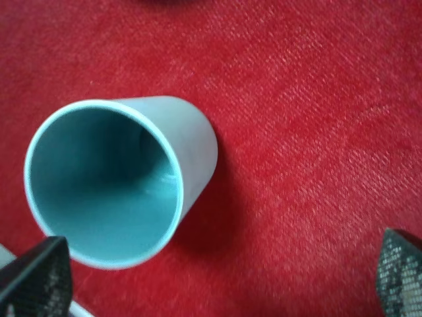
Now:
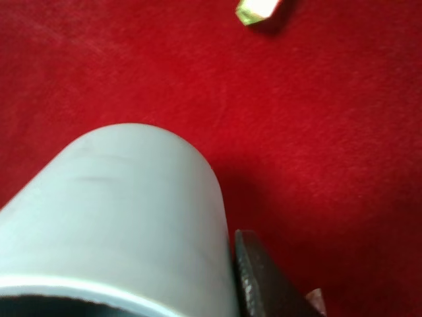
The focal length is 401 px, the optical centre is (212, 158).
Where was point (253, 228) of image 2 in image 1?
out of view
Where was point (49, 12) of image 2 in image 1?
out of view
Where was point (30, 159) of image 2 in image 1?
[274, 121]
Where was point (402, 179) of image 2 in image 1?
out of view
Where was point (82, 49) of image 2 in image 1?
[372, 14]
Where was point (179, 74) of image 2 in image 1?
out of view
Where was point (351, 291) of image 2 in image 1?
out of view
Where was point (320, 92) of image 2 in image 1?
out of view
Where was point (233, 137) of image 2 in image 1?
out of view
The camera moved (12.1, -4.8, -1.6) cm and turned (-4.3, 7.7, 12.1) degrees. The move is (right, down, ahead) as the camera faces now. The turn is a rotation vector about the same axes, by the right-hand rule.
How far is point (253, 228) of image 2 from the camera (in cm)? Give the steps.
Same point in image 1: out of view, so can't triangulate
Estimated depth ≈ 28.8 cm
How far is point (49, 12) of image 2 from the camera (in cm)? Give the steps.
Same point in image 1: out of view, so can't triangulate
Estimated depth ≈ 24.7 cm
